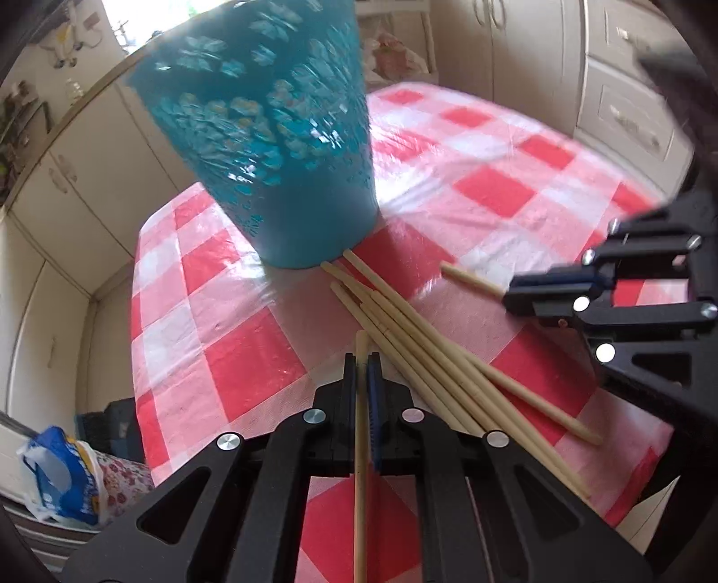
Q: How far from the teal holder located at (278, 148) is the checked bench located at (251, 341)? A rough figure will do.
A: 11 centimeters
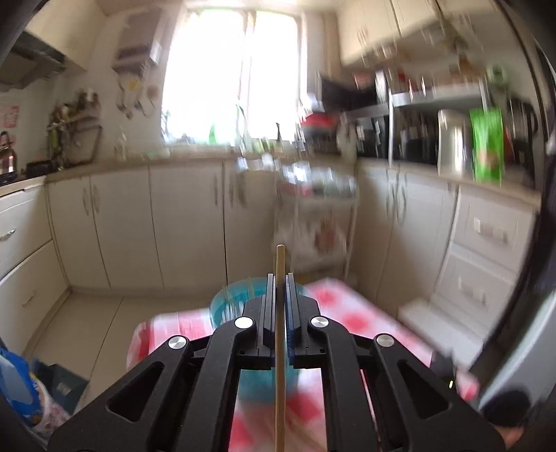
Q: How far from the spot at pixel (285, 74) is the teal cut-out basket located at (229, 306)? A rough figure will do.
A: 189 centimeters
